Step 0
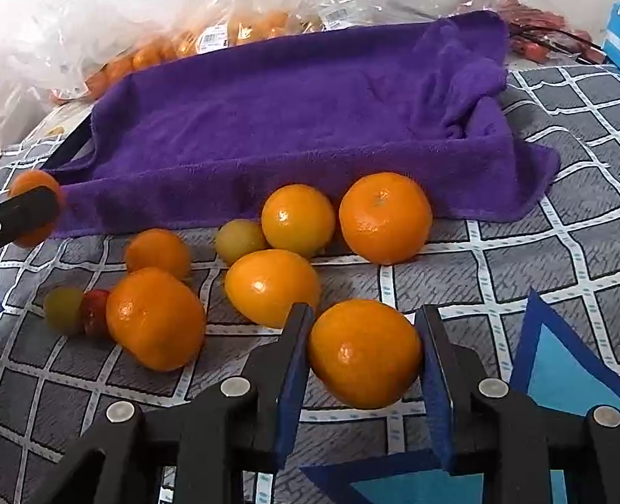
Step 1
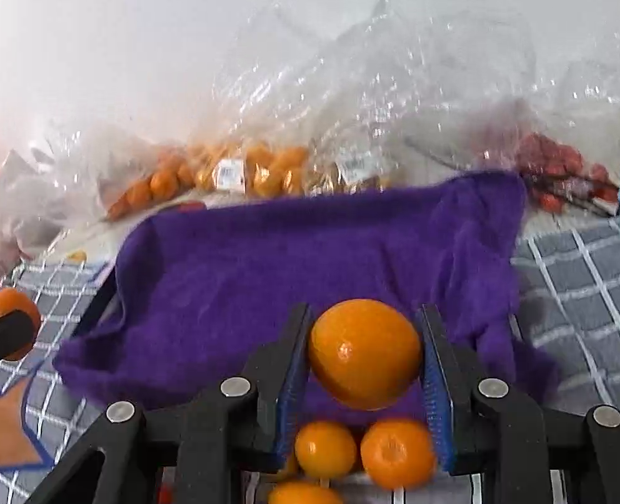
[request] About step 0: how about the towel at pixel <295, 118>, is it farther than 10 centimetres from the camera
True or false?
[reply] True
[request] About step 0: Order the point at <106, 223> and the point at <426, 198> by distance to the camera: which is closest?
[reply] The point at <426, 198>
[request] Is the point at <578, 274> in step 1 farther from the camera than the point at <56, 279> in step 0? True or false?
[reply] True
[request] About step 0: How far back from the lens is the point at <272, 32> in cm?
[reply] 38.5 centimetres
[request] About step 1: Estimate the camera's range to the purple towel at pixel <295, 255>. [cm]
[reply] 34.8 centimetres
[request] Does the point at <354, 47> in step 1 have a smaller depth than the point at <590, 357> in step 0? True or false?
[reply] False
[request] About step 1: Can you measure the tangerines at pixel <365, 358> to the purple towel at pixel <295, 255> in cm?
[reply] 25.4 centimetres
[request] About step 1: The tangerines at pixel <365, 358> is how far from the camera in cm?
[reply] 9.6 centimetres
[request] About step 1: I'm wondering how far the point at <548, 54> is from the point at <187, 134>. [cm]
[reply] 51.8 centimetres
